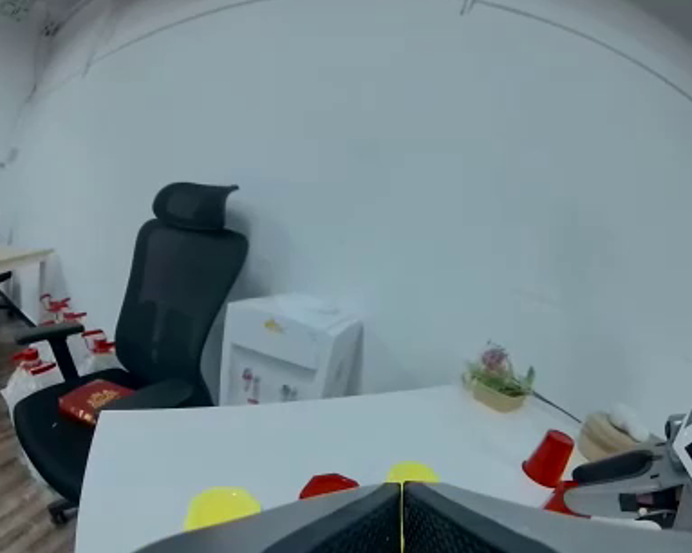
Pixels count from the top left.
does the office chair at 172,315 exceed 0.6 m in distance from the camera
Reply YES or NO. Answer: YES
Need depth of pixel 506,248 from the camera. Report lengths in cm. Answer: around 77.4 cm
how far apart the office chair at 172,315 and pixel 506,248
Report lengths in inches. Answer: around 43.2 in
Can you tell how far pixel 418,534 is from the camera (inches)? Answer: around 2.7 in
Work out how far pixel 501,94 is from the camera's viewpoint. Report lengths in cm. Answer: around 79.7 cm
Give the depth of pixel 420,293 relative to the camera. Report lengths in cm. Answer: around 84.9 cm
